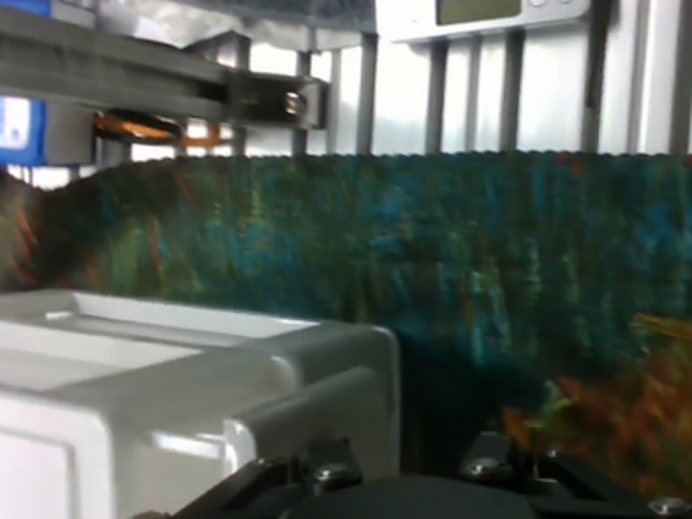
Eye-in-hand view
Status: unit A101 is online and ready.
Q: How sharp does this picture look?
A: Rather soft and blurry
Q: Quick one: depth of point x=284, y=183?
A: 0.442 m
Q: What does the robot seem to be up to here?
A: Unclear, perhaps reaching toward stored items
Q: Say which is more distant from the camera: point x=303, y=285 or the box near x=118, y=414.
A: point x=303, y=285
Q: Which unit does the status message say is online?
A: The status message says unit A101 is online.
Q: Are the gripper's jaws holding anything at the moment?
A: Nothing can be seen held between the dark parts at the bottom edge.
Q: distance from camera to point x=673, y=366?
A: 0.350 m
